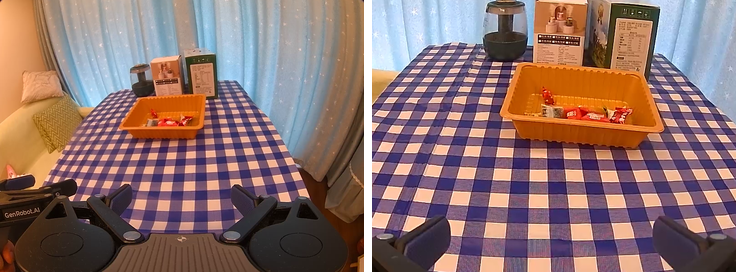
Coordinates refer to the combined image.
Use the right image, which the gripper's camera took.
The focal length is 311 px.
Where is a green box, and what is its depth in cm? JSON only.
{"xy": [626, 34], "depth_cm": 70.1}
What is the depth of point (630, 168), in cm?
51.2
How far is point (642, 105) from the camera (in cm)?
59.1
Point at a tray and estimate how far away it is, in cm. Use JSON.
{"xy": [518, 97], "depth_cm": 59.1}
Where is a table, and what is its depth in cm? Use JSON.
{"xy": [560, 195], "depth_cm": 45.3}
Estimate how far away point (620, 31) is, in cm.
69.6
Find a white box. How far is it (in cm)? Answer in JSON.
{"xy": [560, 26], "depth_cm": 76.6}
